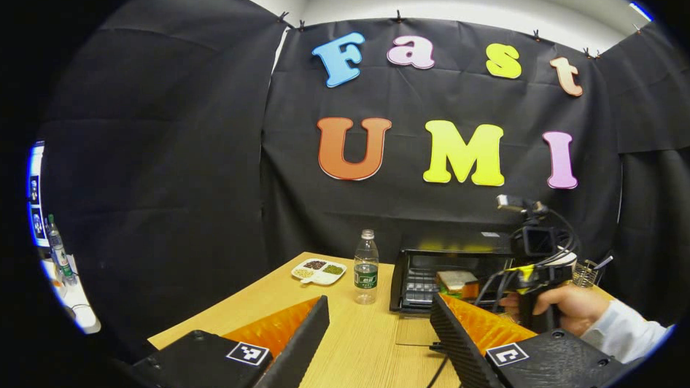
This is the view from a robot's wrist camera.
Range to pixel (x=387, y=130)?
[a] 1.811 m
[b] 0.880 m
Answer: b
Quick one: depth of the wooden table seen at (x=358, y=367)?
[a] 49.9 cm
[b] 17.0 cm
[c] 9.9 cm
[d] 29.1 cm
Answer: d
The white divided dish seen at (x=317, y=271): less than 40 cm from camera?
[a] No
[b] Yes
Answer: a
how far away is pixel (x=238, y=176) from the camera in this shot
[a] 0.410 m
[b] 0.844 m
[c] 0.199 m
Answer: b
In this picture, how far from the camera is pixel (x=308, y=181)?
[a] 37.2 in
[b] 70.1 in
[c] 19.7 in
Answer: a
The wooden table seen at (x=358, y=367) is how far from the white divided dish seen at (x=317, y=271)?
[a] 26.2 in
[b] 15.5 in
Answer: b
